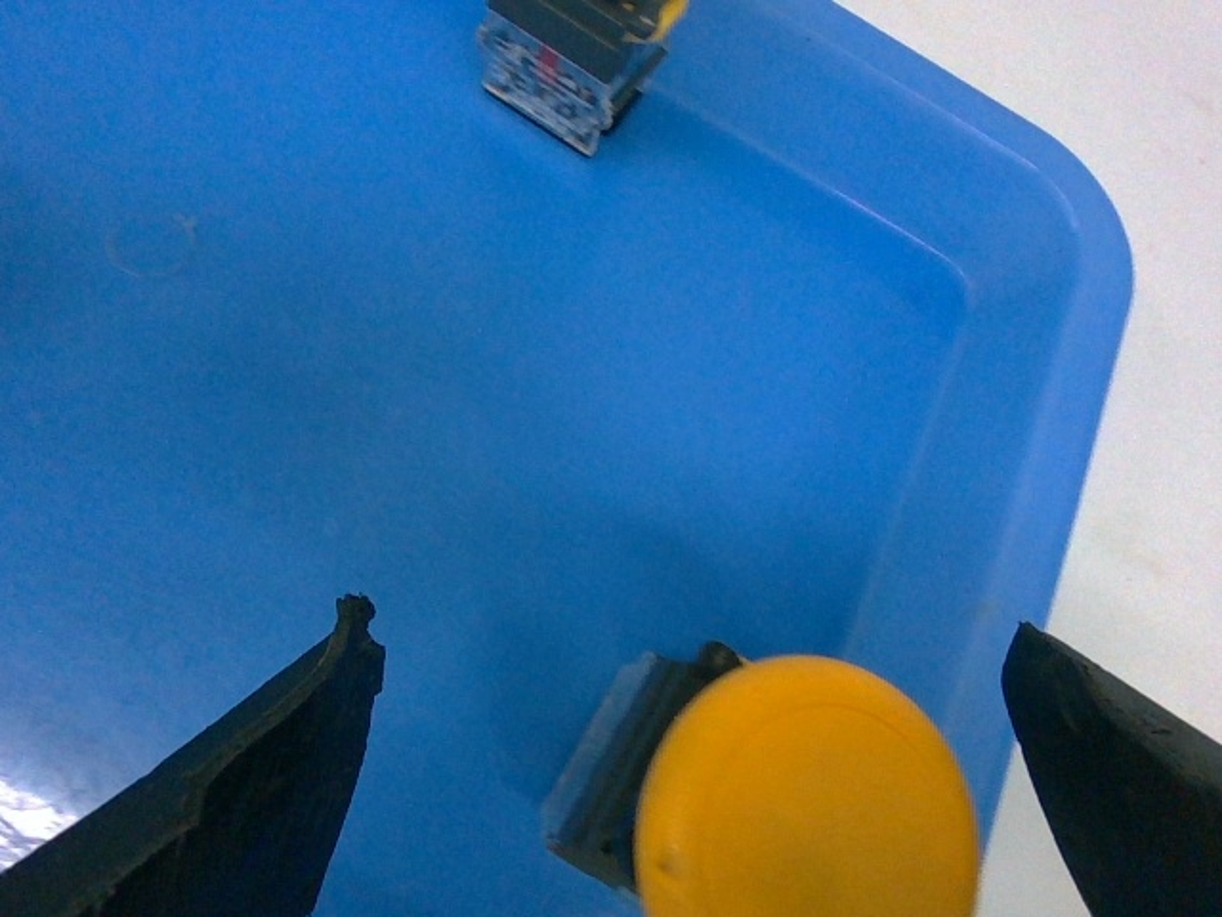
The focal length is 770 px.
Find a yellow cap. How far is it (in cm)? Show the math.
Position in the image: (804, 793)
Edge pixels: (644, 787), (965, 787)
Size in pixels = 965 − 644 = 321 px
True size ≈ 3.4 cm
Depth = focal length × true size / size in pixels = 770 × 3.4 / 321 = 8.2 cm
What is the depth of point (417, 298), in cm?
16.5
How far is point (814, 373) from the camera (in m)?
0.184
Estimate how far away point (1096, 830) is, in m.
0.084
